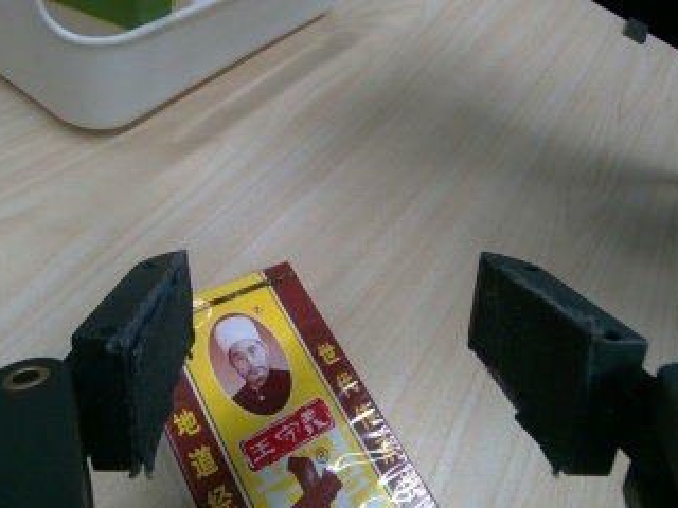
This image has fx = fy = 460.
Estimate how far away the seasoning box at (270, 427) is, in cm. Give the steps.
Actual size ≈ 5.7 cm
Endpoints: (184, 478), (356, 377)
Apparent size = √((356 - 184)² + (478 - 377)²) = 199 px
Distance from the camera = focal length · actual size / apparent size = 460 · 5.7 / 199 = 13.2 cm
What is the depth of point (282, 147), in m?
0.228
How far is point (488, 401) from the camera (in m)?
0.181
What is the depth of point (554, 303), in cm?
7.6
